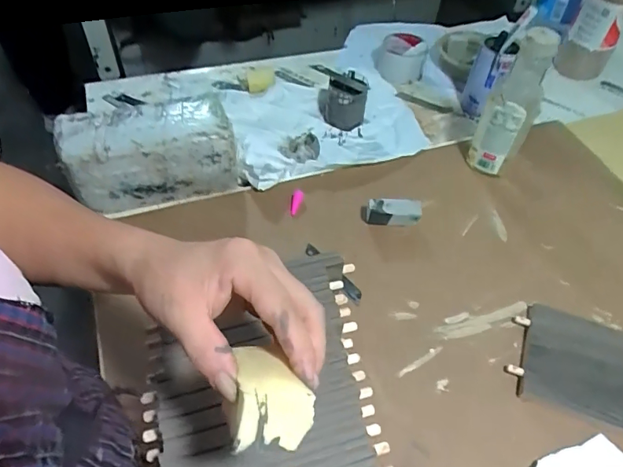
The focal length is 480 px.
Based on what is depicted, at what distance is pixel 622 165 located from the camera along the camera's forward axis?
708mm

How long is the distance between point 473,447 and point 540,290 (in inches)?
8.29

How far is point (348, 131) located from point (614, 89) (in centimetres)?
56.5

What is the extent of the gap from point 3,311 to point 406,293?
0.430 meters

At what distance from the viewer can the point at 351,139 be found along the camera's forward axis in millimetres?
752

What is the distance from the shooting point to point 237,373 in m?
0.255

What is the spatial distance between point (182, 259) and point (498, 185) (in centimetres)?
56.2

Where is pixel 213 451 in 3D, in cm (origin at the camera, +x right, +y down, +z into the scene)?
(-7.1, 15.8, 34.7)

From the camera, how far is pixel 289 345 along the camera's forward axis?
26.2 centimetres

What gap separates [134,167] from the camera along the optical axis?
23.57 inches

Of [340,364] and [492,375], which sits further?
[492,375]

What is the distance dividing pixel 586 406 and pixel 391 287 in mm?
233

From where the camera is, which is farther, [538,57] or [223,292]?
[538,57]

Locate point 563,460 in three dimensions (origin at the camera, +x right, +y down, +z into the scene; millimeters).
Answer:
(239, 215, 455)

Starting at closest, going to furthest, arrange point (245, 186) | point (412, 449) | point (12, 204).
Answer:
point (12, 204) < point (412, 449) < point (245, 186)

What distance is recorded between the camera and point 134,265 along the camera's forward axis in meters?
0.298

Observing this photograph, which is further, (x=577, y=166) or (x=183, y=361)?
(x=577, y=166)

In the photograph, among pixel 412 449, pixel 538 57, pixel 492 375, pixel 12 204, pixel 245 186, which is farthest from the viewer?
pixel 245 186

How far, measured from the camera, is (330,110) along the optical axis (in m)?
0.760

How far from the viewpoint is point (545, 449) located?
46.4cm

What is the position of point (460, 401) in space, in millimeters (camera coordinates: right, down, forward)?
(155, 175, 500)

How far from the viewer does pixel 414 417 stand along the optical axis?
48.2 centimetres

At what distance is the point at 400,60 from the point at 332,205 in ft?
1.083
